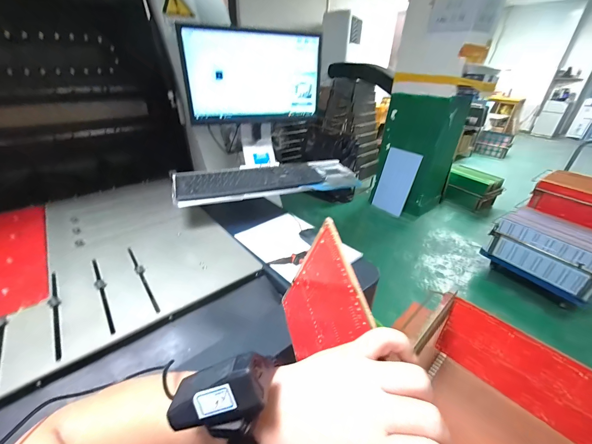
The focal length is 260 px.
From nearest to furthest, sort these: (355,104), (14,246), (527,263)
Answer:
(14,246) < (527,263) < (355,104)

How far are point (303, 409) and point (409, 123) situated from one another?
2.652m

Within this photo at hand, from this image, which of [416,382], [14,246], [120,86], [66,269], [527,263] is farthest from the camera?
[527,263]

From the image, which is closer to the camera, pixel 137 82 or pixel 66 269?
pixel 66 269

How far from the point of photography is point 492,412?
65.5cm

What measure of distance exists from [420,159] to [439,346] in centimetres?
197.0

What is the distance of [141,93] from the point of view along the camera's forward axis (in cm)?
118.7

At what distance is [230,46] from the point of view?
76.1cm

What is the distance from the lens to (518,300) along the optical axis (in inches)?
69.63

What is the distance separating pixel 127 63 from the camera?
3.712 ft

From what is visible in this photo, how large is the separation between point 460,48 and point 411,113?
0.547 meters

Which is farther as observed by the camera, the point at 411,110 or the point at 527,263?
the point at 411,110

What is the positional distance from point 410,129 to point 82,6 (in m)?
2.343

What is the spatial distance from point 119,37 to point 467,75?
220.6cm

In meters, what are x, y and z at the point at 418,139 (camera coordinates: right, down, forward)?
(1.108, -0.740, 2.379)

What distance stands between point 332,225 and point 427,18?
8.637ft

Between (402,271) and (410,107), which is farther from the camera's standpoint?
(410,107)

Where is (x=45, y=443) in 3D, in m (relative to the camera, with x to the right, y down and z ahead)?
(-0.211, 0.186, 0.222)

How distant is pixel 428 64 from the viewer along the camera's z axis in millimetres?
2177

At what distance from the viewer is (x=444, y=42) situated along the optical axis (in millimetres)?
2056

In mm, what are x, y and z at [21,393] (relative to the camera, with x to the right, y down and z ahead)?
(-419, 262, 402)

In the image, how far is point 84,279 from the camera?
0.577 metres

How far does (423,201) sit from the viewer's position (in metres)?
2.584
